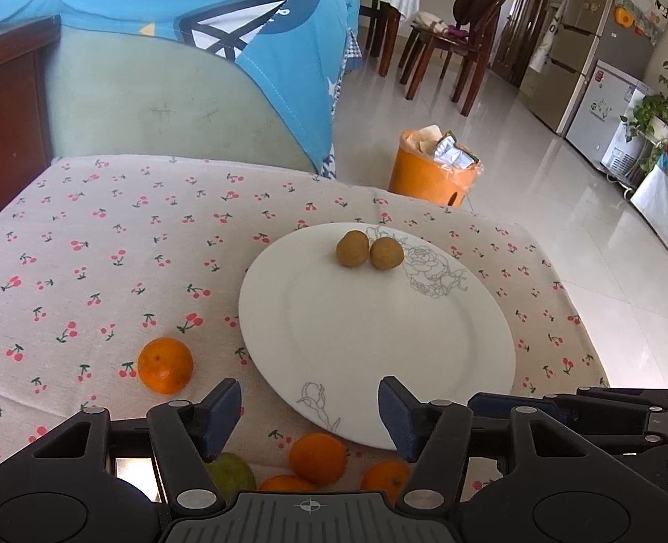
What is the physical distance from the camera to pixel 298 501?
58 millimetres

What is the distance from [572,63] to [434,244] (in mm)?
3081

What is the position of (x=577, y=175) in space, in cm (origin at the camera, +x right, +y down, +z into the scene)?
(147.3, -59.3, 195.8)

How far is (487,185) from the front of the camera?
4.555 ft

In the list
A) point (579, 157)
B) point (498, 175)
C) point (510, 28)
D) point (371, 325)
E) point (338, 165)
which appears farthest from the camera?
point (510, 28)

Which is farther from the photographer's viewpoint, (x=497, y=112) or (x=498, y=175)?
(x=497, y=112)

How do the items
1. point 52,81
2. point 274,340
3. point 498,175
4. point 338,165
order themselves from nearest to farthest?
point 274,340, point 52,81, point 338,165, point 498,175

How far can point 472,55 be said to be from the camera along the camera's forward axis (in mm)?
1880

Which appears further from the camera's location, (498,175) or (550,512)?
(498,175)

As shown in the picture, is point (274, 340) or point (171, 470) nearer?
point (171, 470)

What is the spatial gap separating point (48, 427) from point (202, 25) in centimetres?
33.9

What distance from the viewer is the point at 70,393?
0.18 metres

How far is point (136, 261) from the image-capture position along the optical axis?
270 mm

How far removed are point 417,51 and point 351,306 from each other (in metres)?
2.29

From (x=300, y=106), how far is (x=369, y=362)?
24.7 cm

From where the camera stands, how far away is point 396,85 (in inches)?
86.55

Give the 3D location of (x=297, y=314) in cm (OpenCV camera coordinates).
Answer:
(-2.5, 2.9, 26.3)

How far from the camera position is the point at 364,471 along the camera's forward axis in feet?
0.64

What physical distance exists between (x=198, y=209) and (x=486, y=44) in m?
2.13

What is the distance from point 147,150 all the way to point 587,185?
90.80 inches

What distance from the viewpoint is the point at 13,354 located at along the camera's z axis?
182 millimetres

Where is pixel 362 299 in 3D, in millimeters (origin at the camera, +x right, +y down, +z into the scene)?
(21, 21, 289)

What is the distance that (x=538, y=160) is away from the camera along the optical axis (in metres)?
1.90
